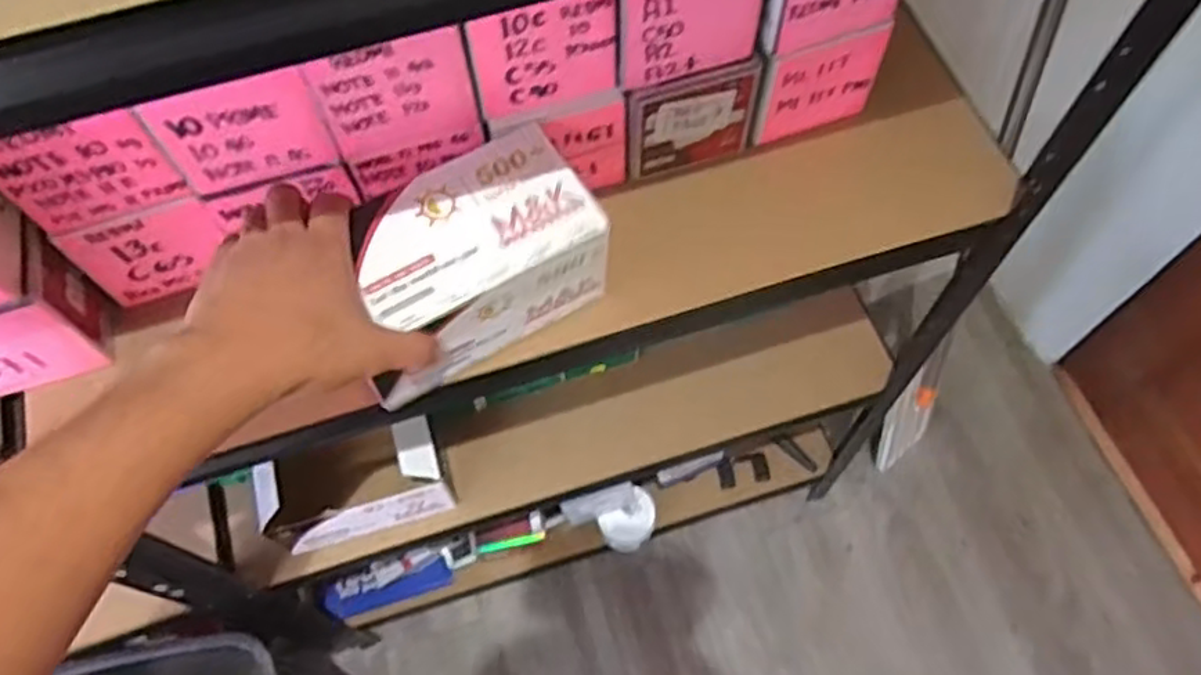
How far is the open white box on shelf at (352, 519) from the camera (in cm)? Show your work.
Edge pixels: (256, 517), (442, 460)
Real span ~ 19.7 cm
Span in the image = sqrt((442 - 256)**2 + (517 - 460)**2) = 195 px
Focal length ~ 860 px
Depth = focal length * real span / span in the image = 860 * 19.7 / 195 = 86.9 cm
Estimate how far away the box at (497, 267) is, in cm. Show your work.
Edge pixels: (369, 314), (589, 191)
Real span ~ 16.7 cm
Span in the image = sqrt((589 - 369)**2 + (314 - 191)**2) = 252 px
Depth = focal length * real span / span in the image = 860 * 16.7 / 252 = 57.0 cm
